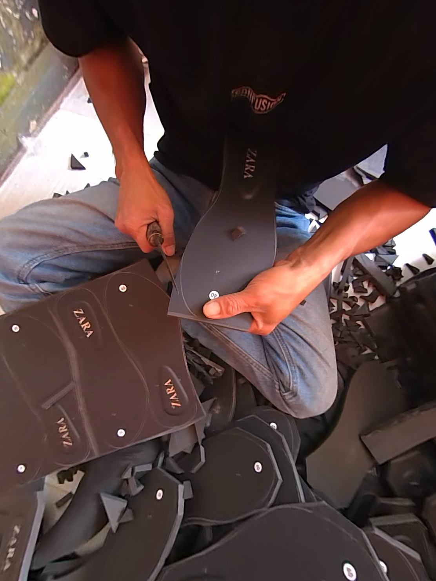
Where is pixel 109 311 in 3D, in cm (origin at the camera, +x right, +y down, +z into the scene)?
(-16.6, 3.3, 34.5)

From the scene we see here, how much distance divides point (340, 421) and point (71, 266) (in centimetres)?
52.3

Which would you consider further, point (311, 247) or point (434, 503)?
point (434, 503)

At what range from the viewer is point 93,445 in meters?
0.353

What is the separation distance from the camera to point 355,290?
0.514m

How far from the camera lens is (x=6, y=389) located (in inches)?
14.23

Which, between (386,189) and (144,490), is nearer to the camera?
(386,189)

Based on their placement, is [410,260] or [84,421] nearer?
[84,421]

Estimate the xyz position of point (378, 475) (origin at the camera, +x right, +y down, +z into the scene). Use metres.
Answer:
(0.260, 0.301, 0.366)

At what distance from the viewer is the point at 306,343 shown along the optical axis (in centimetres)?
33.8

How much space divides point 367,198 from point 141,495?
0.529m

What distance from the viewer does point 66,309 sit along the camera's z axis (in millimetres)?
342

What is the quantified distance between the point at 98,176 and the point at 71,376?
0.493m

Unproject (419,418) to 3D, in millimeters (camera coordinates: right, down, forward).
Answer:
(310, 198, 347)

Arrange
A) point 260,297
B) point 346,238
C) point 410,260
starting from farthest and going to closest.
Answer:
1. point 410,260
2. point 346,238
3. point 260,297

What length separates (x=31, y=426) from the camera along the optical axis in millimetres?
360

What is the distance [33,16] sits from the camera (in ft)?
1.867

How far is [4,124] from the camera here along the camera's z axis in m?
0.557

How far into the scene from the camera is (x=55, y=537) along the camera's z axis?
325mm

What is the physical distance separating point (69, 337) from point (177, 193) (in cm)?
29.7

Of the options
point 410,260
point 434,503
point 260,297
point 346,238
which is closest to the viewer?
point 260,297

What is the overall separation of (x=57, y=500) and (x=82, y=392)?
0.217 m

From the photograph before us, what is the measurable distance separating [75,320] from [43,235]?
0.447ft
